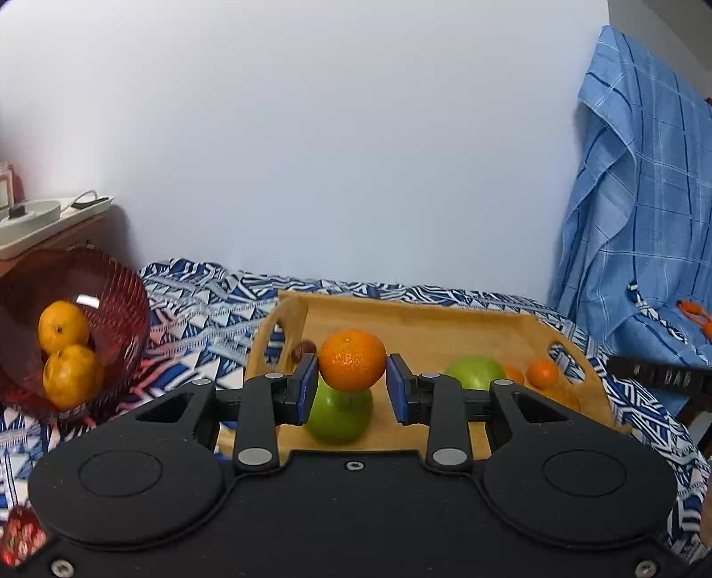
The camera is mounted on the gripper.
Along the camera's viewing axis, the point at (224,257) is 58.8 cm out.
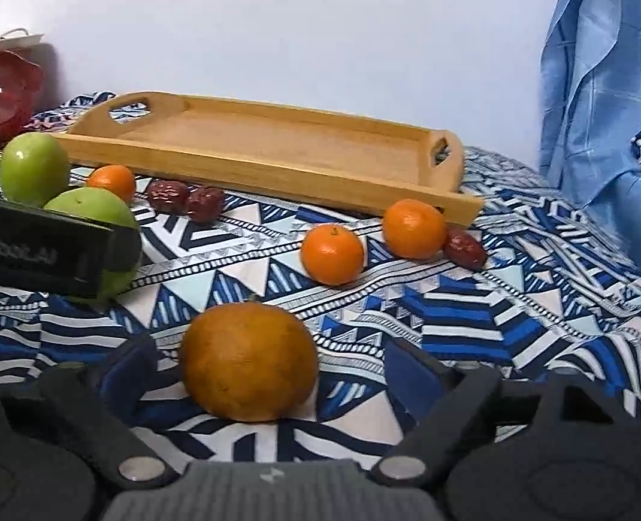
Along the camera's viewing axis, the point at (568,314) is 25.0 cm out.
